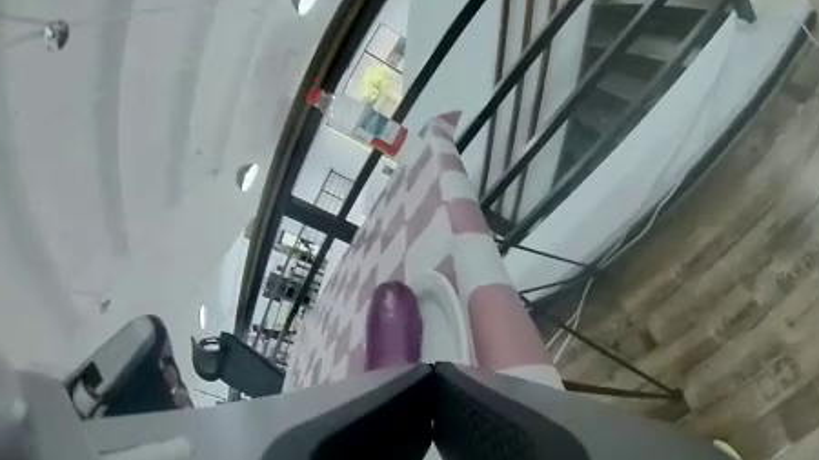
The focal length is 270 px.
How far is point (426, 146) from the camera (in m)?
0.509
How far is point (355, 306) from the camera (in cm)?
49.7
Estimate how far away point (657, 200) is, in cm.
77.0
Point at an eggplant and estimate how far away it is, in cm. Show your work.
Position in the image: (392, 320)
Edge pixels: (366, 325), (421, 325)
Size in the image = 421 - 366 = 55 px
Actual size ≈ 4.7 cm
Distance from the camera = focal length × actual size / size in the image = 270 × 4.7 / 55 = 23.1 cm
